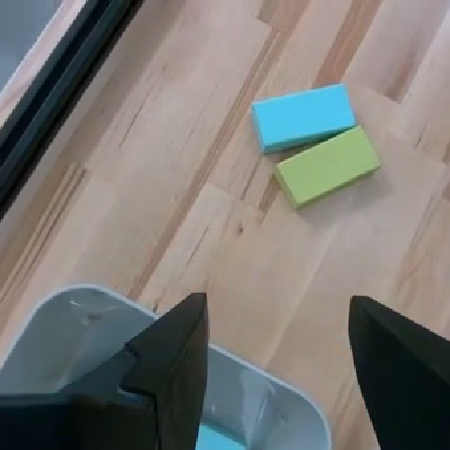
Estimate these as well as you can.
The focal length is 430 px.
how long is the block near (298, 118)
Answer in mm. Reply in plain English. Probably 61 mm.
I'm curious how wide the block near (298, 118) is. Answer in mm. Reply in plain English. About 33 mm.
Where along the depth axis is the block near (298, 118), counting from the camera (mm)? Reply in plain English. The block near (298, 118) sits about 269 mm away.
